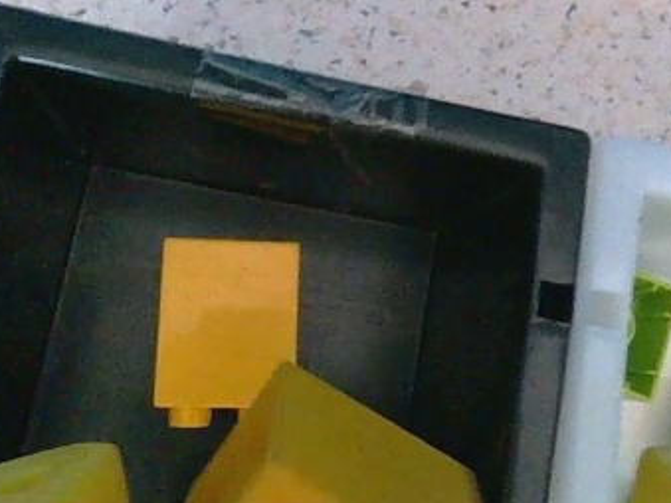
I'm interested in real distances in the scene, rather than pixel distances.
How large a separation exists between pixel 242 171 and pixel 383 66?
0.07 metres

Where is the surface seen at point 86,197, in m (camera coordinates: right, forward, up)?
(-0.067, 0.210, 0.015)

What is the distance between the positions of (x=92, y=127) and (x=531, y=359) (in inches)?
4.18

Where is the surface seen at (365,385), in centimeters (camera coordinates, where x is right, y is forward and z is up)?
(0.8, 21.3, -3.6)

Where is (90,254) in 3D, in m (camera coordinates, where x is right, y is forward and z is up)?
(-0.065, 0.208, -0.001)

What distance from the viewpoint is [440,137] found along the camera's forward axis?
0.478 ft

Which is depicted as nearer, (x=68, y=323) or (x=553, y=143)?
(x=553, y=143)

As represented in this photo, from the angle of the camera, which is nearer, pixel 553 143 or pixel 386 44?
pixel 553 143

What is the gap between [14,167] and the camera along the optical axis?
15.2 centimetres

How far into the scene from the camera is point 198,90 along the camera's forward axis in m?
0.14

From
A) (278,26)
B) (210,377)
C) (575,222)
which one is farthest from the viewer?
(278,26)

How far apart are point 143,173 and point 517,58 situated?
0.12m

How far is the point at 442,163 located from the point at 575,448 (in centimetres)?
6.0

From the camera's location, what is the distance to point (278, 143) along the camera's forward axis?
0.532ft

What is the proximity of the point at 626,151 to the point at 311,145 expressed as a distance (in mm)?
63

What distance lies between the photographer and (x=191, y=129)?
0.16m

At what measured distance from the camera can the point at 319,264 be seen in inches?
8.49

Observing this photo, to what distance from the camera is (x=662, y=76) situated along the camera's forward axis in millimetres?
240

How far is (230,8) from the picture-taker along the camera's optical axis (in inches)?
8.91

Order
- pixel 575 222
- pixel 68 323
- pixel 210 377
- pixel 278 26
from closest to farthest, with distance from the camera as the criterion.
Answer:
pixel 575 222 < pixel 210 377 < pixel 68 323 < pixel 278 26

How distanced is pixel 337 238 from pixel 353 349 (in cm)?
3.1

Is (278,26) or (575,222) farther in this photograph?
(278,26)

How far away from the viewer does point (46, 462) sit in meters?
0.09
